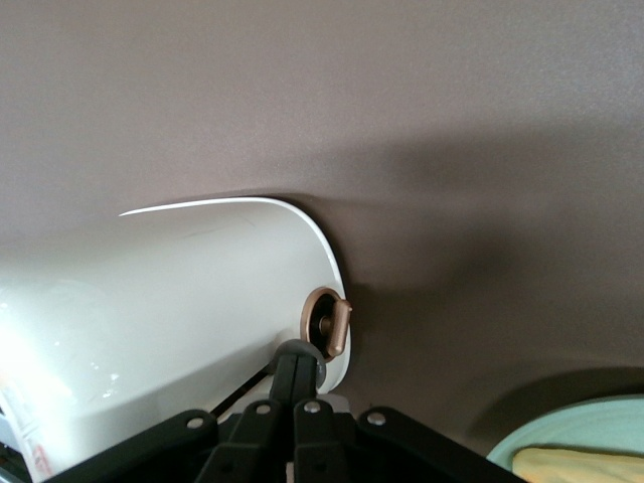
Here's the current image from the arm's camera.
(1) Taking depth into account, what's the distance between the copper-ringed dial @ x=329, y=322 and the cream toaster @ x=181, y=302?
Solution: ~0.082 meters
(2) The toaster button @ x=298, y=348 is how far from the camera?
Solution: ~0.162 meters
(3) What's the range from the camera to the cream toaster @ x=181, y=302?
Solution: ~0.146 meters
